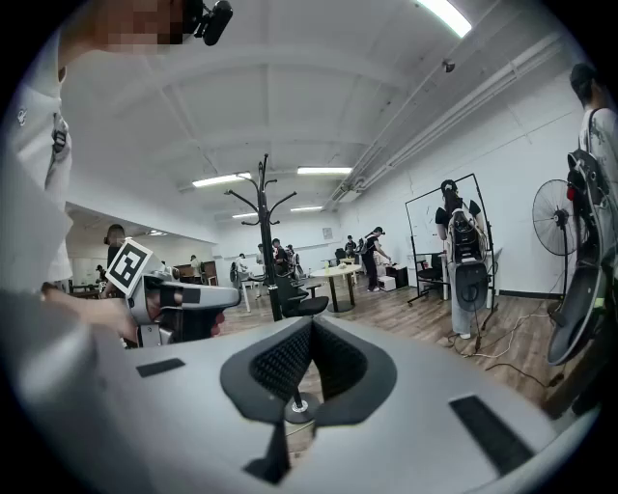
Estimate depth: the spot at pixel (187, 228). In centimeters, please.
363.8 cm
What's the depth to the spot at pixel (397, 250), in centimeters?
349.7 cm
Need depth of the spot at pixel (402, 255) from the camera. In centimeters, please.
334.6 cm
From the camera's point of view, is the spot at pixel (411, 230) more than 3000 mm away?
nope
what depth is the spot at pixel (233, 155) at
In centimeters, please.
283.8 cm
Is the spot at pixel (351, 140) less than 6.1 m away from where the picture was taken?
yep
